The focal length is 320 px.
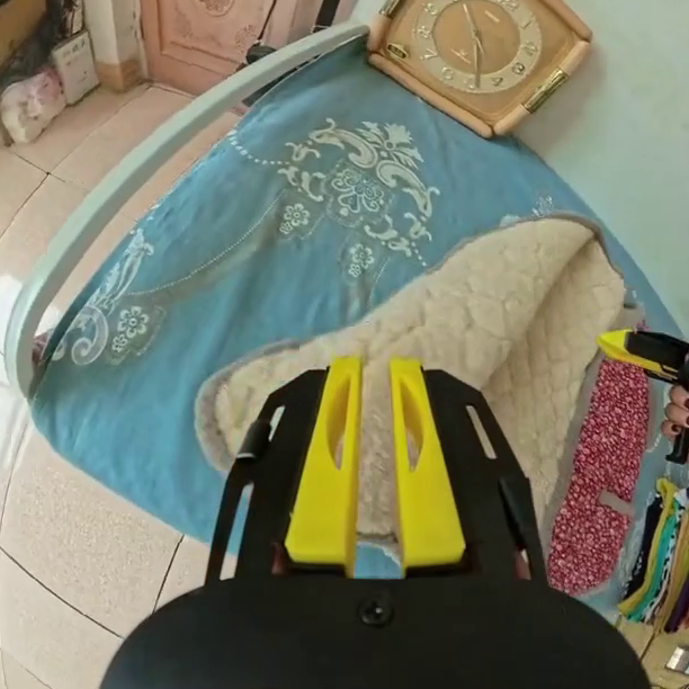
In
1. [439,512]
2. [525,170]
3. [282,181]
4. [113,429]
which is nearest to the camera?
[439,512]

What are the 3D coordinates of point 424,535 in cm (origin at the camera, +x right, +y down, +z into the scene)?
(1.7, 4.2, 6.0)

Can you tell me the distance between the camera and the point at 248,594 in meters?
0.046

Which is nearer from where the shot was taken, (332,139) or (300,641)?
(300,641)

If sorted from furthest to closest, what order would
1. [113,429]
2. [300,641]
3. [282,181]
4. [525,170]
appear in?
[525,170]
[282,181]
[113,429]
[300,641]

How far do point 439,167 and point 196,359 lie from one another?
443 mm

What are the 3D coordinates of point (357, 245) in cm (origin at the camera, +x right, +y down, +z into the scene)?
(1.4, -11.7, 36.7)

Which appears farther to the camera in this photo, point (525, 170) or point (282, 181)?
point (525, 170)

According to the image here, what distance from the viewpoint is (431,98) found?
19.30 inches

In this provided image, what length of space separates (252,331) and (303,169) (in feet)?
0.735

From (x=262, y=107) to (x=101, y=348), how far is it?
15.15 inches

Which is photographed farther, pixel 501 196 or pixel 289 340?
pixel 501 196

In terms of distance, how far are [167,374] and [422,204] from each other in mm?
381

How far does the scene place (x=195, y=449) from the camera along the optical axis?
0.857ft

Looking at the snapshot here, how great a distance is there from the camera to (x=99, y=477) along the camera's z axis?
0.764ft

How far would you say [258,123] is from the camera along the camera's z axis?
0.377 meters

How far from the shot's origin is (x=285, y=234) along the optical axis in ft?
1.136

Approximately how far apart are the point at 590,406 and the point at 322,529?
50.5 cm

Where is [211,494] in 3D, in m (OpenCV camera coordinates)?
(-0.124, 0.132, 0.254)

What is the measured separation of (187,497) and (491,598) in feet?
0.928

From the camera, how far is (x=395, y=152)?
431 millimetres

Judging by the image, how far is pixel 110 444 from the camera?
24.3 cm

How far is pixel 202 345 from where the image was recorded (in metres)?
0.289
